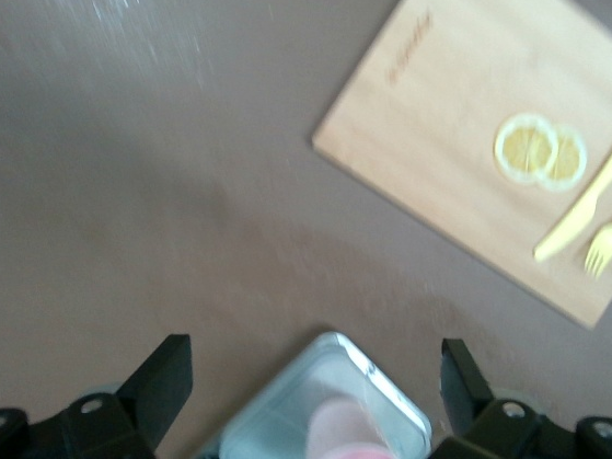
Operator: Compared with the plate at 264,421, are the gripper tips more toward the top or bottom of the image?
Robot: top
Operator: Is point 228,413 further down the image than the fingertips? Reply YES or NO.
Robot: YES
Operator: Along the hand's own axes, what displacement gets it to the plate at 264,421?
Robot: 59 millimetres to the left / 146 millimetres down / 189 millimetres forward
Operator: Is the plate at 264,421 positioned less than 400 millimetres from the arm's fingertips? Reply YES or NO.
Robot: YES
